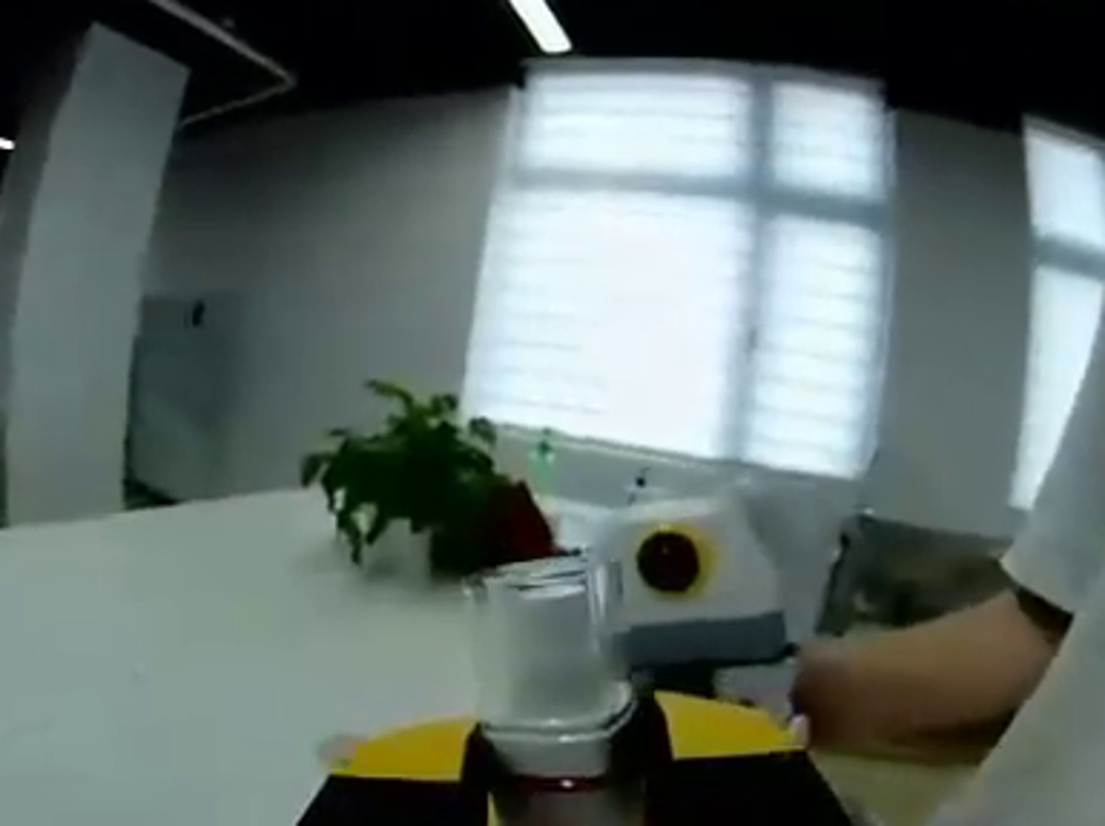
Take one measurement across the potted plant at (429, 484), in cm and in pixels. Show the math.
Physical size ~ 32.5 cm
Edges: (342, 533), (490, 451)
Size in the image = sqrt((490 - 342)**2 + (533 - 451)**2) = 169 px
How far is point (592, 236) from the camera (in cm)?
256.9
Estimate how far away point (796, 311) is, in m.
2.352
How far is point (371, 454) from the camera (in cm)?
105.3
